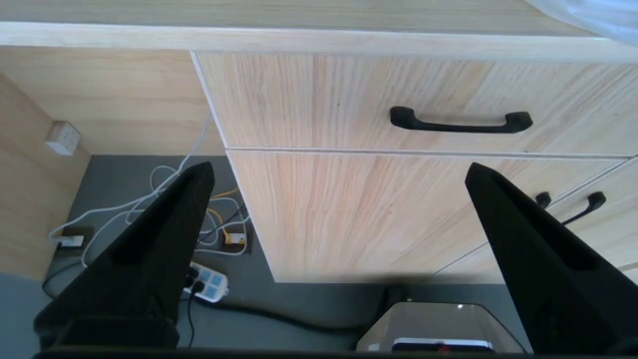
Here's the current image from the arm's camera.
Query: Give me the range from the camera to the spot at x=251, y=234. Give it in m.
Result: 0.998 m
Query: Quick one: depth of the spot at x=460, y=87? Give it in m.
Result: 0.262 m
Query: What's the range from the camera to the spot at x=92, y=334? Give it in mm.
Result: 65 mm
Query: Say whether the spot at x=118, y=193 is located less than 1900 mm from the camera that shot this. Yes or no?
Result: yes
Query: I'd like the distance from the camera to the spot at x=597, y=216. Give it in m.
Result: 0.506 m
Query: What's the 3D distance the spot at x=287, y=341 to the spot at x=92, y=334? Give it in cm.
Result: 92.0 cm
